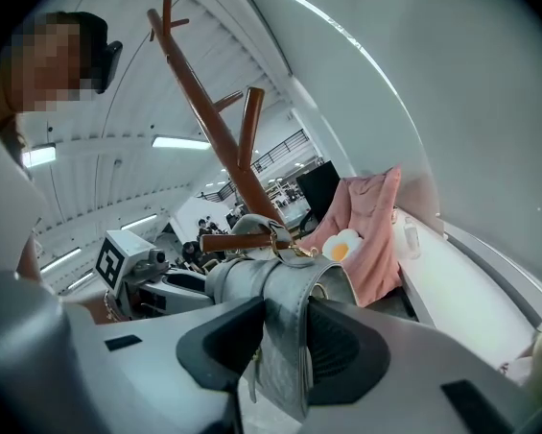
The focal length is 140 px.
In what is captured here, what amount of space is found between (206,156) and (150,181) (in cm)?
149.7

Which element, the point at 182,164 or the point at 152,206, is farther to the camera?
the point at 152,206

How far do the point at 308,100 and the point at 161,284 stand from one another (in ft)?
8.333

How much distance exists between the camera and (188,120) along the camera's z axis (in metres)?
2.035

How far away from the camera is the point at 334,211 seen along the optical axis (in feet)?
3.362

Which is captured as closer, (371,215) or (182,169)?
(371,215)

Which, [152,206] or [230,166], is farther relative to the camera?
[152,206]

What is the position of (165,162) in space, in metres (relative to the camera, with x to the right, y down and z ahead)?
(-2.208, -1.141, 2.622)

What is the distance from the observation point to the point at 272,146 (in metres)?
5.028

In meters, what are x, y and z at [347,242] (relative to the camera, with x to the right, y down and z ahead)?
(0.481, 0.158, 0.828)

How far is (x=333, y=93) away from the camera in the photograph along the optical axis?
89.8cm

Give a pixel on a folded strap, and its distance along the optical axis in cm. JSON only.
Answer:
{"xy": [282, 326], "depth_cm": 9.1}

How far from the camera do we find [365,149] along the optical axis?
976 mm

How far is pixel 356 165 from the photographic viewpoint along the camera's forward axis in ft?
5.088

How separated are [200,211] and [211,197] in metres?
0.601

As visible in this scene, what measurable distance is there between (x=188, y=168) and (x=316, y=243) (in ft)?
12.324

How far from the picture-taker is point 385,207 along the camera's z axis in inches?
18.99

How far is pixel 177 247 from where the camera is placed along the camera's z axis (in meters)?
5.129
